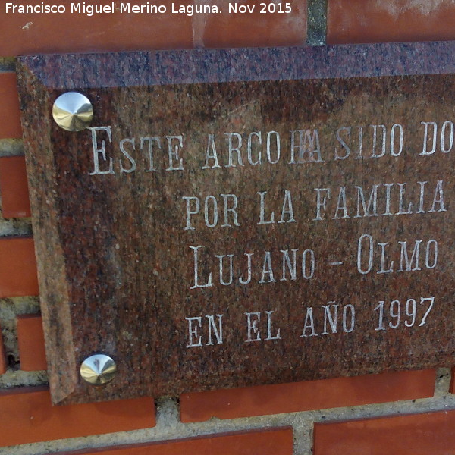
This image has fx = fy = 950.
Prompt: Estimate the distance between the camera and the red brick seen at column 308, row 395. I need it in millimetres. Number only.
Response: 941

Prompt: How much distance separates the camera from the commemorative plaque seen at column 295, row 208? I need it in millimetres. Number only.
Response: 850

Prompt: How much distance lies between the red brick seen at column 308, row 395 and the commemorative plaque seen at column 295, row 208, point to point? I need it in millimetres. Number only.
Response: 206

